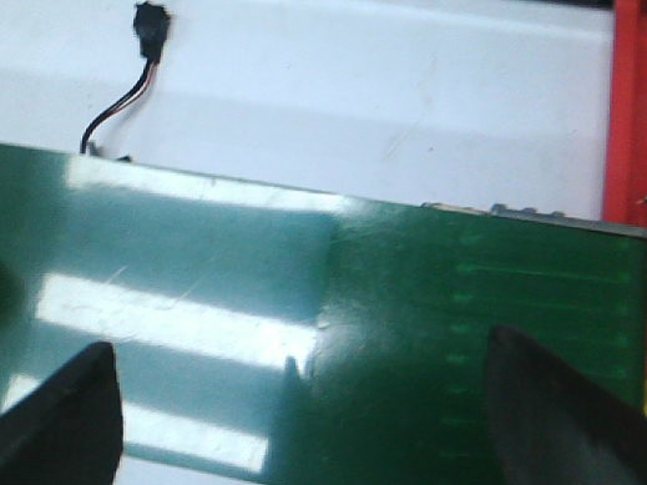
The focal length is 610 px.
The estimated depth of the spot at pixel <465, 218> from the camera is 0.310m.
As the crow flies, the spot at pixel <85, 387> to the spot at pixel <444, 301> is 0.227m.
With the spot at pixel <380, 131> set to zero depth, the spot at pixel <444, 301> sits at -0.092m.
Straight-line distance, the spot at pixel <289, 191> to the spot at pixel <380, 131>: 0.106m.
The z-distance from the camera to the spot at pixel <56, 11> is 0.421m.
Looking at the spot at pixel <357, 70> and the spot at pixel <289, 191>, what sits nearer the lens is the spot at pixel <289, 191>.
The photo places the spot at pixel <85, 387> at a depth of 0.097m.
